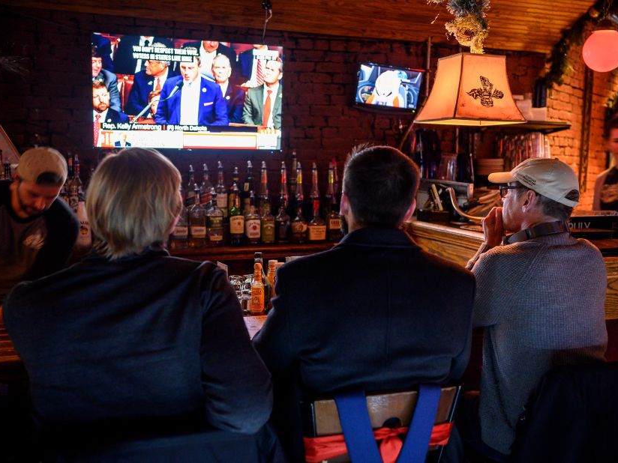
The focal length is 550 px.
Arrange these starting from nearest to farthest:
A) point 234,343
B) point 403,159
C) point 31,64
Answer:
point 234,343 → point 403,159 → point 31,64

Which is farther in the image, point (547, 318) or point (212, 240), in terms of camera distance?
point (212, 240)

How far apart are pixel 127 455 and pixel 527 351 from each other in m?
1.23

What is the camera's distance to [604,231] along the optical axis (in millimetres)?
2604

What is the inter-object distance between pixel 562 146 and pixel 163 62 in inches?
153

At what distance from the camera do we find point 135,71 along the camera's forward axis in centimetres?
379

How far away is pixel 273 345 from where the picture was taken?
1.47m

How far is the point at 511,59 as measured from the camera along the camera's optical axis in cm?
499

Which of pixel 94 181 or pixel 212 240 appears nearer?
pixel 94 181

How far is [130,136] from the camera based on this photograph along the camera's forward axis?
12.6 ft

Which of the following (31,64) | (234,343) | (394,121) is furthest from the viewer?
(394,121)

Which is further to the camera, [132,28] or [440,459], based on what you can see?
[132,28]

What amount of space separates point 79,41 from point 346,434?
345 centimetres

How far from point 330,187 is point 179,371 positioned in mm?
3023

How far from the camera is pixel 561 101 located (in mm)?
5359

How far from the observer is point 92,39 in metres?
3.68

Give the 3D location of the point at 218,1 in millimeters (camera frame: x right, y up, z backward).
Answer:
(-628, 1599, -3862)

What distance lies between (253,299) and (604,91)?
5330mm

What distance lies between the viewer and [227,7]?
392 cm

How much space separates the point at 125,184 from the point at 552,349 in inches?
53.3

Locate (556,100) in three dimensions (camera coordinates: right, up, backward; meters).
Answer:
(2.40, 1.27, -5.31)

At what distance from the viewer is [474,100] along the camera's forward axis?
2.48 meters

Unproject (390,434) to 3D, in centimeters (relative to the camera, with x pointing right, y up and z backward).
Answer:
(20, -51, -138)
